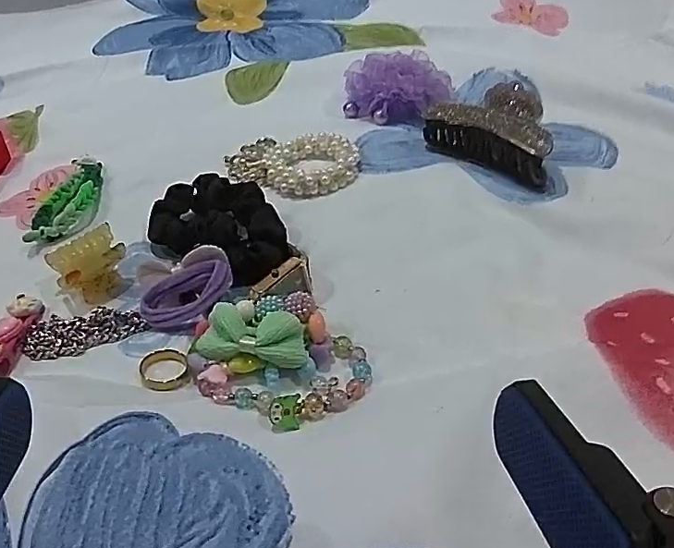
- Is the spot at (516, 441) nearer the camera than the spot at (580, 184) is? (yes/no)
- yes
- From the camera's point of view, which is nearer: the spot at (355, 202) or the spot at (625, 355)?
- Closer: the spot at (625, 355)
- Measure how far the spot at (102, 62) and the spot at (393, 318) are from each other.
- Best guess: 413 mm.
